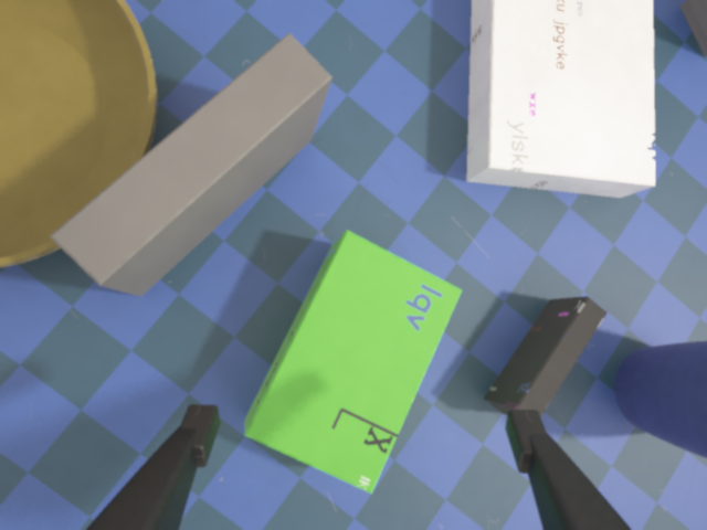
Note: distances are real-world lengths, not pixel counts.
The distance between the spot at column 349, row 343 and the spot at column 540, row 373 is 3 inches.
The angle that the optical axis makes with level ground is 78°.
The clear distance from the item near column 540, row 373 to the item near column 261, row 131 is 5 inches.
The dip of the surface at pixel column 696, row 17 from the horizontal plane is 90°.
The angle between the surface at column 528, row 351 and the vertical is 0°.
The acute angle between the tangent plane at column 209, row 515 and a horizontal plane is 0°.
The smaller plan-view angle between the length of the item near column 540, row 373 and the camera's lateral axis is 52°.
